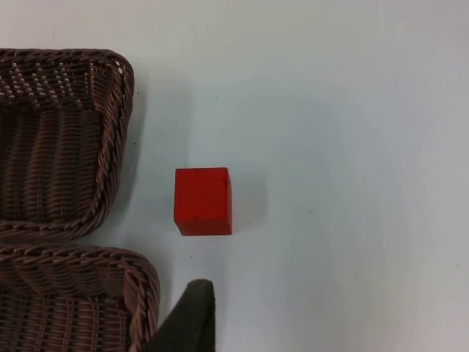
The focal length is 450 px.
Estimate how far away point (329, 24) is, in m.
0.527
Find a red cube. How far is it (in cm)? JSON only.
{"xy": [203, 200], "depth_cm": 39.1}
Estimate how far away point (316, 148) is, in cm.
46.1
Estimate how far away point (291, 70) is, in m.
0.503
